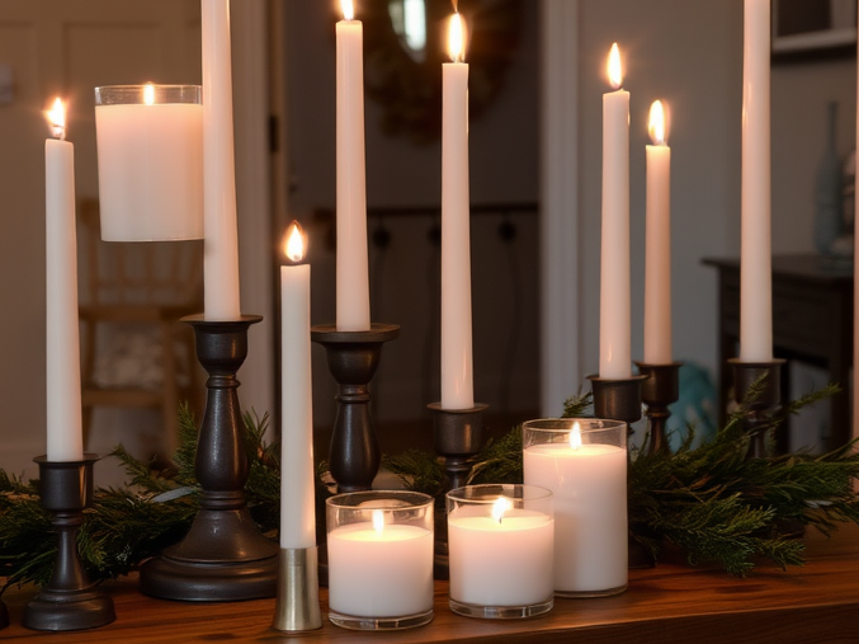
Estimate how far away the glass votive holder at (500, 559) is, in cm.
121.6
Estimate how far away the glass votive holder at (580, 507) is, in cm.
128.5
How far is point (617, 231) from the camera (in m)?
1.42
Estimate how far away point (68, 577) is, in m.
1.22
